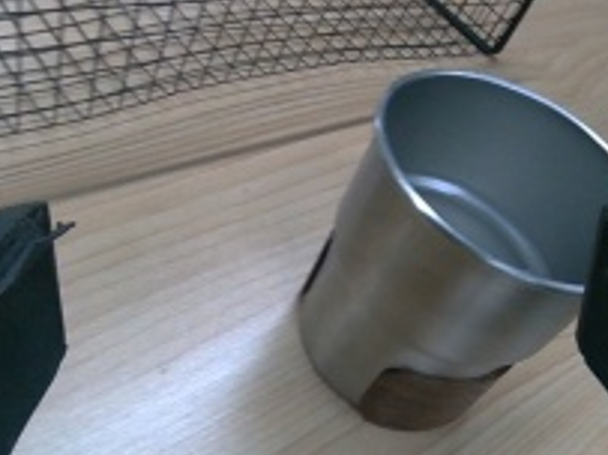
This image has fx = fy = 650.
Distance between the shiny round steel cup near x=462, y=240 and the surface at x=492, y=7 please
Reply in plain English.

The vector from the shiny round steel cup near x=462, y=240 to the surface at x=492, y=7 has a length of 34.2 centimetres.

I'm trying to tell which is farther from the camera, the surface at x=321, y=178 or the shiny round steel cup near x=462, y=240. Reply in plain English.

Looking at the surface at x=321, y=178 and the shiny round steel cup near x=462, y=240, the one further back is the surface at x=321, y=178.

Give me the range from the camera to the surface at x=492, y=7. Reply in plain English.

The distance between the lens and the surface at x=492, y=7 is 43.6 centimetres.

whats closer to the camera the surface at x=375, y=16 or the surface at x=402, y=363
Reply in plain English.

In the comparison between the surface at x=375, y=16 and the surface at x=402, y=363, the closer to the camera is the surface at x=402, y=363.

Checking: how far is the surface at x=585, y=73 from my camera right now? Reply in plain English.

The camera is separated from the surface at x=585, y=73 by 41.9 centimetres.

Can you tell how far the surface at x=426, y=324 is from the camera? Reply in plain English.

The surface at x=426, y=324 is at a depth of 16.3 centimetres.

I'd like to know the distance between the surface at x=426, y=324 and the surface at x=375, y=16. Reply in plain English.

The direct distance between the surface at x=426, y=324 and the surface at x=375, y=16 works out to 26.3 centimetres.

